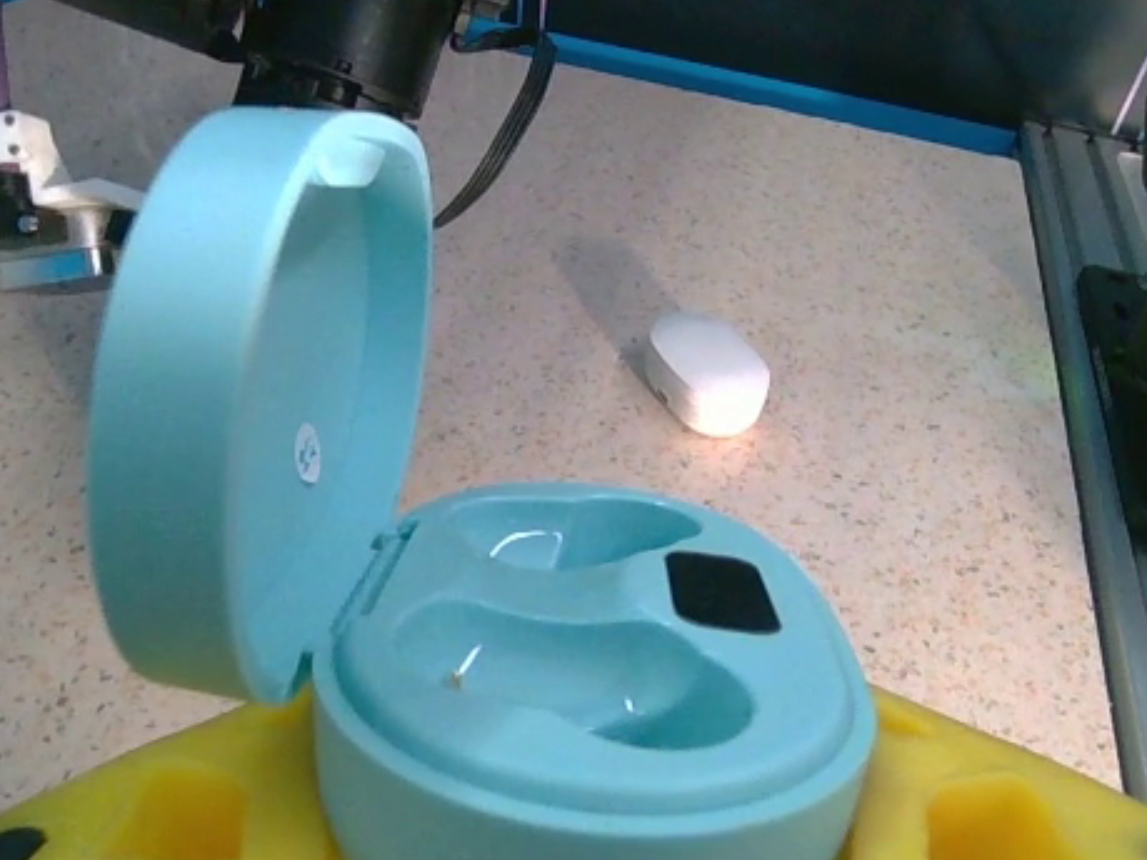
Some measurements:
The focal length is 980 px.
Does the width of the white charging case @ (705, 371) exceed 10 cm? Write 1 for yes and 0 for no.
0
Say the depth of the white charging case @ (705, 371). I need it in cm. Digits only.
39.1
